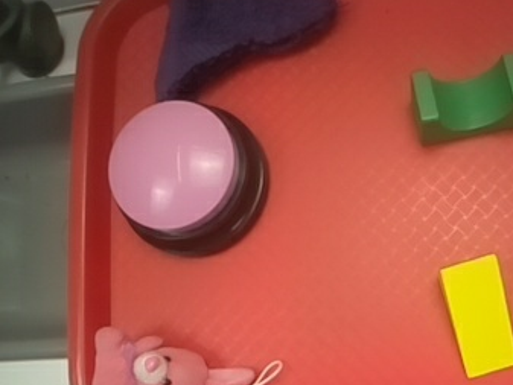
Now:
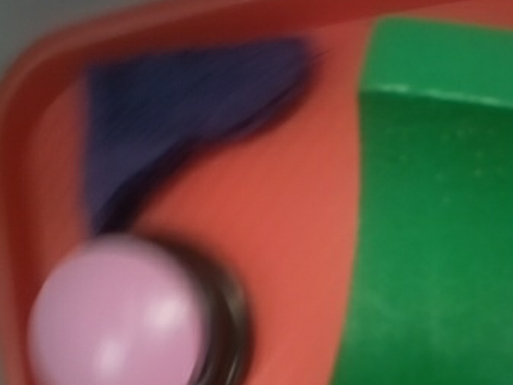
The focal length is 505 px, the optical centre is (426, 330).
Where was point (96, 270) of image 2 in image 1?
[167, 118]
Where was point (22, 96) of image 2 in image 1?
[122, 5]
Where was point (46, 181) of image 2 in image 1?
[129, 69]
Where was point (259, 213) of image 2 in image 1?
[285, 107]
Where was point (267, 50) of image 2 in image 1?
out of view
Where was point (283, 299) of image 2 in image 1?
[294, 168]
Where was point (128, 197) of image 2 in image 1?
[193, 82]
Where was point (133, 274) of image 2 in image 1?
[194, 123]
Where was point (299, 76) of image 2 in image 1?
[328, 16]
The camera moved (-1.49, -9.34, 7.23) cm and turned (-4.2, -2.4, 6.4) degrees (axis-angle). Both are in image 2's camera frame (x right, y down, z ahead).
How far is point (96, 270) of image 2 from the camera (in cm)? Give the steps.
Same point in image 1: (167, 118)
Lens distortion: too large to triangulate
Depth: about 18.4 cm
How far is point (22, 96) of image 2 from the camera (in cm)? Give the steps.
Same point in image 1: (122, 5)
Lens distortion: too large to triangulate
Depth: about 20.8 cm
